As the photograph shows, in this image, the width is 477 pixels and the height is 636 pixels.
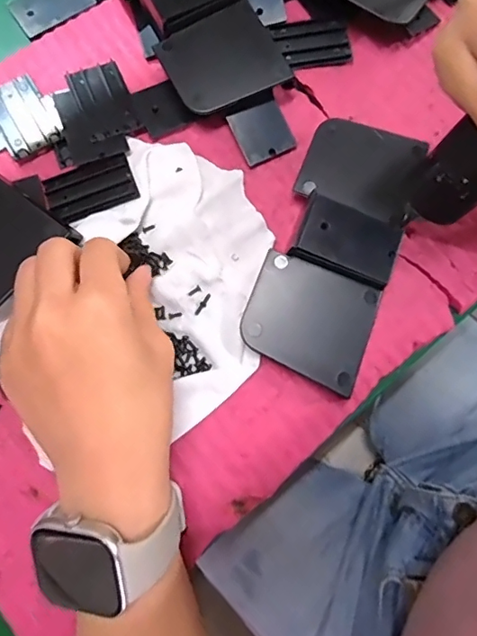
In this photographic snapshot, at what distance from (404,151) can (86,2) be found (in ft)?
0.815

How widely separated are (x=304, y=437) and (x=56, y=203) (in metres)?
0.205

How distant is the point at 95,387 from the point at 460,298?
223 millimetres

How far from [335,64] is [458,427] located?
363mm

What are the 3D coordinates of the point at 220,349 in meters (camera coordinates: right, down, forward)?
(-0.010, 0.016, 0.303)

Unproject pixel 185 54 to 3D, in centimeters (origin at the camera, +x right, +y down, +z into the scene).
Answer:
(-3.4, -17.0, 30.4)

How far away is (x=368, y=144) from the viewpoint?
0.312m

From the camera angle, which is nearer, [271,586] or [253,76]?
[253,76]

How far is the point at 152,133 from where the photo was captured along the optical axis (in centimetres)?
31.9

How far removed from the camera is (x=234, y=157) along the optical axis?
1.059 feet

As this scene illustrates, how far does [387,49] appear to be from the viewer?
0.337 metres

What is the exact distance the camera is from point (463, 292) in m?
0.319

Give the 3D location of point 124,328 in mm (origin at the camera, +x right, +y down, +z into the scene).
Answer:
(-51, 3, 232)

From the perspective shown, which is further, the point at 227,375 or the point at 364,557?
the point at 364,557

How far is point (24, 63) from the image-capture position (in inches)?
12.86

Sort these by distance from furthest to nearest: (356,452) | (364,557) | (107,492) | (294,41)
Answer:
(356,452), (364,557), (294,41), (107,492)

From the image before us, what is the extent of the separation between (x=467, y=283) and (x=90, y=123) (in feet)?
0.853

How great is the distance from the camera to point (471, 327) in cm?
55.6

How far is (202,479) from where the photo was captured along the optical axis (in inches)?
11.85

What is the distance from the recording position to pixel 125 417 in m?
0.230

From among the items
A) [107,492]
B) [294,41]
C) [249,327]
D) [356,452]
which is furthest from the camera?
[356,452]

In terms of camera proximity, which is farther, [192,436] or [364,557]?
[364,557]

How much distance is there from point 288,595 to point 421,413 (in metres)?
0.211
